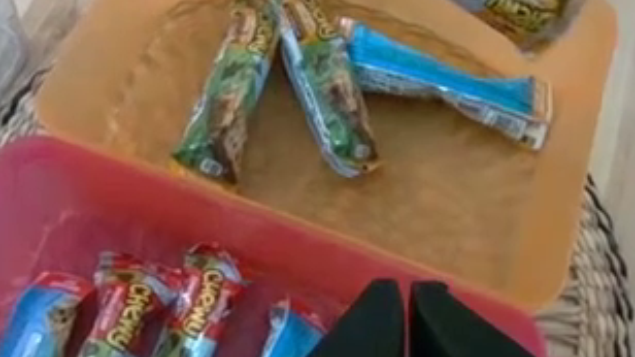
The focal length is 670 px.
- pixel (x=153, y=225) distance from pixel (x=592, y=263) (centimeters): 23.9
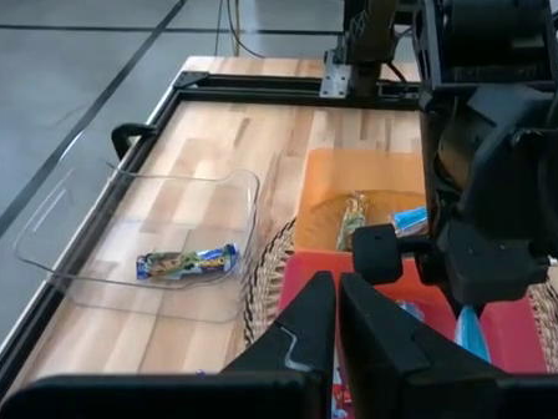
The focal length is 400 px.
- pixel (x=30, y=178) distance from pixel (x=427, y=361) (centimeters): 235.4
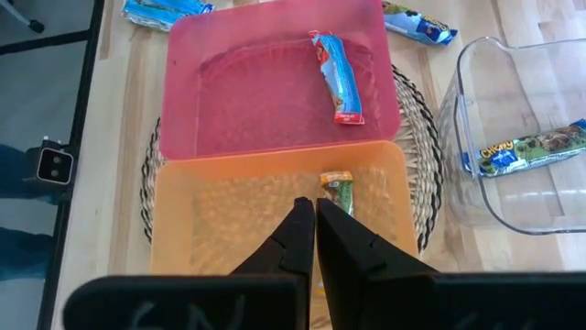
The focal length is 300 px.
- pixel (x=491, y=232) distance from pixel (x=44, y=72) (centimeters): 213.6
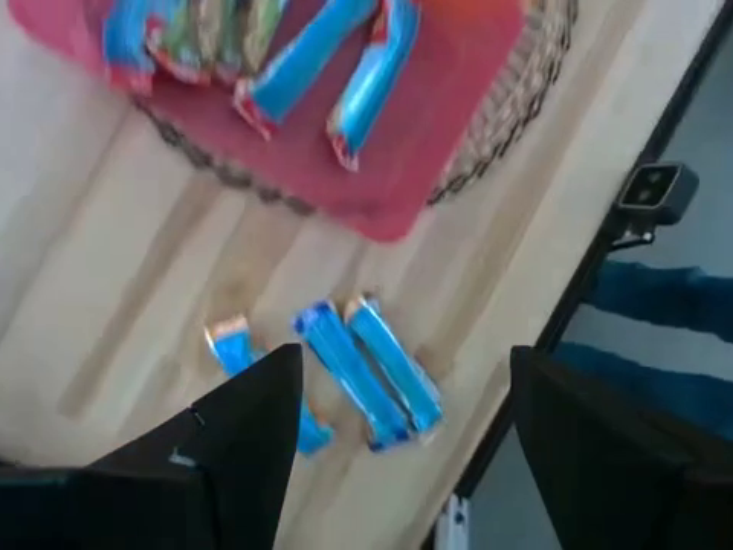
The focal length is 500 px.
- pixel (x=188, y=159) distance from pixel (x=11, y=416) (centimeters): 21.6
